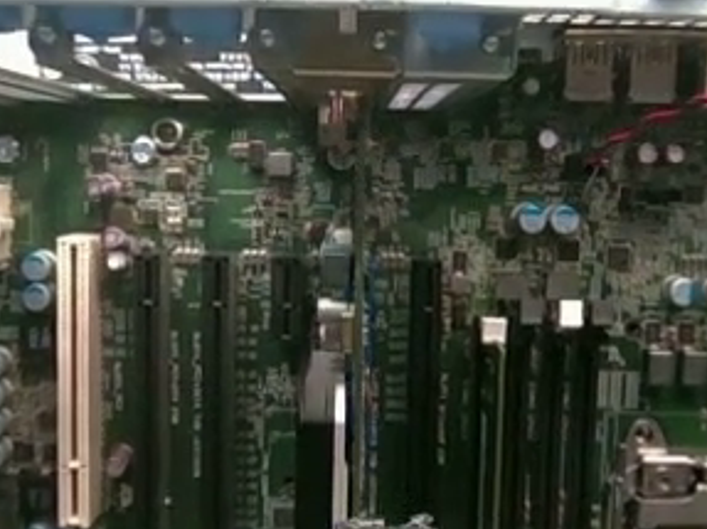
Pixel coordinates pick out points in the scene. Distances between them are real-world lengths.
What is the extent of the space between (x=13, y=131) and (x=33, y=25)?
0.389 ft

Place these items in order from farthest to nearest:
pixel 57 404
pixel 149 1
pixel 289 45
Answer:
pixel 57 404 → pixel 289 45 → pixel 149 1

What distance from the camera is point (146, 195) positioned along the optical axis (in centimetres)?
28.9

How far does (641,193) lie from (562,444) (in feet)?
0.258

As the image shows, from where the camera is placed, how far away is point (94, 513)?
28.7cm

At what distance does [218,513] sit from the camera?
0.969 feet

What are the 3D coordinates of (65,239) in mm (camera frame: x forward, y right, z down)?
(276, -82, -7)

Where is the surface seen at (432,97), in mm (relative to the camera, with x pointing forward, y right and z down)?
(235, 19, -41)

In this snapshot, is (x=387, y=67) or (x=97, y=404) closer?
(x=387, y=67)

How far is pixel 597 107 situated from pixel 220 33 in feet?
0.479

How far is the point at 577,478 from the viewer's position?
0.962ft

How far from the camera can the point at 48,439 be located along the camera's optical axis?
29.5 centimetres

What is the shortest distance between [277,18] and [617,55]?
13.3 cm

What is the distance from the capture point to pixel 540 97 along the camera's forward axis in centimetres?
28.3

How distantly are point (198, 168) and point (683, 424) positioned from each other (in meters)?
0.166

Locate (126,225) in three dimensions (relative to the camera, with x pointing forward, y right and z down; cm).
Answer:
(28.9, -6.8, -1.2)

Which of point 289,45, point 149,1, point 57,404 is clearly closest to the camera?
point 149,1

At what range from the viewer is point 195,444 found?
11.59 inches

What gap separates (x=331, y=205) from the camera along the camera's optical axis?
11.39 inches

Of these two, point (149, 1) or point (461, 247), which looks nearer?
point (149, 1)

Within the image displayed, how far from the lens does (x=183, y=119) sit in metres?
0.287

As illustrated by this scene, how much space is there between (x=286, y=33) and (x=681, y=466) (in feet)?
0.626
